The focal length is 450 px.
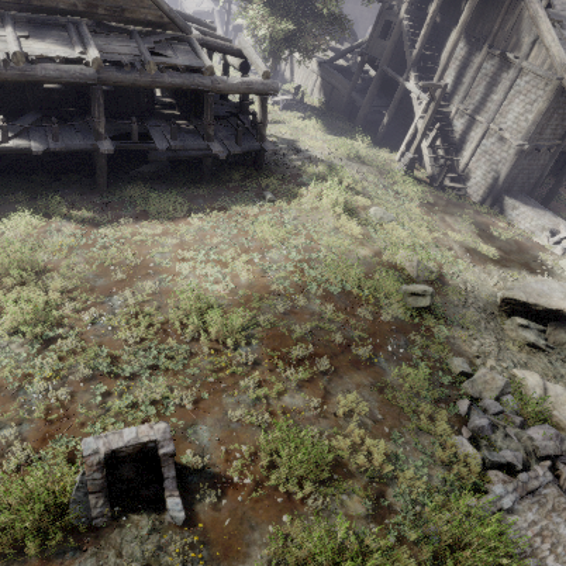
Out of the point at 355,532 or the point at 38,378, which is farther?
the point at 38,378

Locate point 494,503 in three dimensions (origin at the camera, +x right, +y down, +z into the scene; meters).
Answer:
(3.90, 4.09, 8.21)

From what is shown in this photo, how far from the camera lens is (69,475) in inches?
269

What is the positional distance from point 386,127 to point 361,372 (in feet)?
71.5

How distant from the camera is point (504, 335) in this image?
1460cm

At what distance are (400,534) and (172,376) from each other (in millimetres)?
5309

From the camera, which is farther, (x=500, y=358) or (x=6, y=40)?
(x=6, y=40)

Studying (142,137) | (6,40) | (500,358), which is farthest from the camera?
(142,137)

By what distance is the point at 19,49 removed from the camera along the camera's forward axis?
45.6 feet

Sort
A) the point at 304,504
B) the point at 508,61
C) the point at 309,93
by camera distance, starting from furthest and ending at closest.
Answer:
the point at 309,93
the point at 508,61
the point at 304,504

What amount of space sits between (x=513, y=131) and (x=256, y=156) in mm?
13186

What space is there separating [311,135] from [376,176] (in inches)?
206

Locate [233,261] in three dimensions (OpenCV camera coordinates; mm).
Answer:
(-1567, -629, 13899)

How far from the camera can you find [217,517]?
6.80m

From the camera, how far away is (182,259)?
13738 mm

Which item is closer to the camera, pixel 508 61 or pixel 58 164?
pixel 58 164

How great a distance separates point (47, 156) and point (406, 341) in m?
15.2

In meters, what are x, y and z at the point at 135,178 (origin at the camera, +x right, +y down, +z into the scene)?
(-5.97, -4.17, 18.30)

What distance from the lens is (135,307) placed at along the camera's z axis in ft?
37.4

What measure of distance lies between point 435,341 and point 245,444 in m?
6.99

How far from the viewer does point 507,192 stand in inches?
978

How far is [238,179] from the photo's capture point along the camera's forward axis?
758 inches

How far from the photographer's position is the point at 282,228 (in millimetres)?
15957
